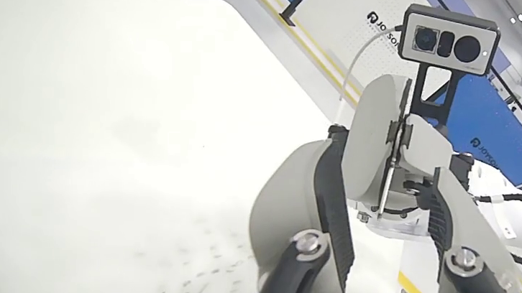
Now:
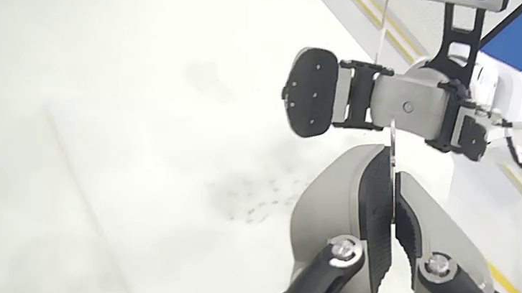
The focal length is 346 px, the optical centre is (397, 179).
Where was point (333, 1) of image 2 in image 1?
[287, 55]
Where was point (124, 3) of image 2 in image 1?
[59, 52]
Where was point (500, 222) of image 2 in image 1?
hidden
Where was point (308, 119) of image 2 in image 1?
moved
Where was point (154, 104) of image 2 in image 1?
[82, 162]
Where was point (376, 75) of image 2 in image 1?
moved
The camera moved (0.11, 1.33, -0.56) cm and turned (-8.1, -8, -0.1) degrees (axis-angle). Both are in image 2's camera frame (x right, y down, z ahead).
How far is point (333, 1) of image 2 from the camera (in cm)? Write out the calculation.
Match in image 1: (287, 55)
Lens distortion: small
Corrected for the turn = (287, 55) rotated by (8.1, 8, 0.1) degrees = (333, 2)
Parallax in y = 2 - 1 = 1 px, too small to triangulate
Depth ≈ 268.7 cm
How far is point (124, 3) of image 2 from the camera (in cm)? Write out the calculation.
Match in image 1: (59, 52)
Lens distortion: too large to triangulate
Depth ≈ 32.9 cm
